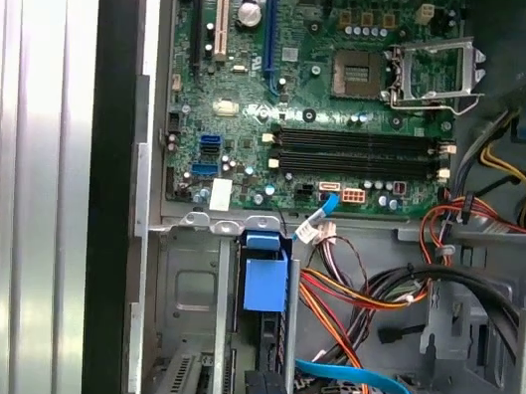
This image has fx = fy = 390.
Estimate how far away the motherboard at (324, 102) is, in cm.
32.8
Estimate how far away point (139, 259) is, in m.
0.19
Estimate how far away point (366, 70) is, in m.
0.33
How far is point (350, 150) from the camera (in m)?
0.33
